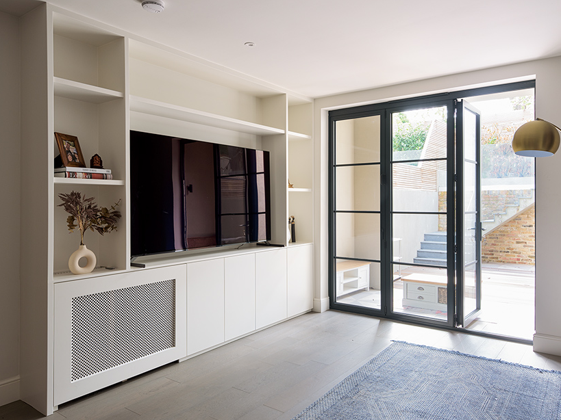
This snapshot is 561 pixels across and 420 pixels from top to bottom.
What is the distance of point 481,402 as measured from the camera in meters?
2.48

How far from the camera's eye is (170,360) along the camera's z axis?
3.14m

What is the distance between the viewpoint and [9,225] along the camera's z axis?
8.89ft

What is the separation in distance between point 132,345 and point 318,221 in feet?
8.26

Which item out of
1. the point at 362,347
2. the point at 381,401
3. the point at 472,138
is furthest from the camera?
the point at 472,138

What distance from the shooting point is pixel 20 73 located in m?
2.76

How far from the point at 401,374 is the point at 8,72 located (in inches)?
134

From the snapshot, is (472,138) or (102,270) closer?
(102,270)

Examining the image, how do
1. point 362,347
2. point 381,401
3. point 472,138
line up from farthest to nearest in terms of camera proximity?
point 472,138 → point 362,347 → point 381,401

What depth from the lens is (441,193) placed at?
4062 mm

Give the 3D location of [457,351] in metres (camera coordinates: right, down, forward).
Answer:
(1.51, 1.20, 3.36)

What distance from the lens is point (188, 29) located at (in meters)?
2.89

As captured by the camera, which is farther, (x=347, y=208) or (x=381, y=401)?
(x=347, y=208)

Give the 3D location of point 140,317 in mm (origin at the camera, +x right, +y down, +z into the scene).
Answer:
(-1018, 786, 2975)

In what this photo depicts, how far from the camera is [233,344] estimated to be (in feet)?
11.9

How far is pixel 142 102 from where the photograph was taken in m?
3.05

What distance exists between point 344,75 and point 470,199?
5.99ft

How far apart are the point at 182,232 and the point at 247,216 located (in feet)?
2.76

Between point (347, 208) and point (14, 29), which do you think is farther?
point (347, 208)

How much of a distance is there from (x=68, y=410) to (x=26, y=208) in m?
1.31

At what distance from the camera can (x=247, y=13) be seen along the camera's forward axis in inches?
103

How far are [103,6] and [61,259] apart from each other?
1.70 m

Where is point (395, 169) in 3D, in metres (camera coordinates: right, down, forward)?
(1.25, -0.44, 4.33)
